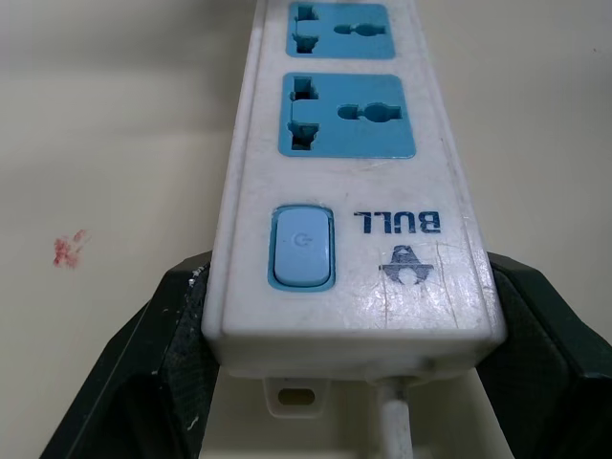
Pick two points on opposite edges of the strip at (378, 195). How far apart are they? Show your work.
True size ≈ 5.5 cm
Endpoints: (227, 173), (472, 210)
Apparent size = √((472 − 227)² + (210 − 173)²) = 248 px
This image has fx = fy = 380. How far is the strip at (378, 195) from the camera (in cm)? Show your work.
Depth = focal length × true size ÷ apparent size = 380 × 5.5 ÷ 248 = 8.4 cm
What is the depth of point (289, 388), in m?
0.09
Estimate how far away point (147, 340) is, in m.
0.06
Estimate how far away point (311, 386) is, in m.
0.08
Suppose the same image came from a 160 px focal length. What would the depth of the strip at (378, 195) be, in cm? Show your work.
Depth = focal length × true size ÷ apparent size = 160 × 5.5 ÷ 248 = 3.5 cm
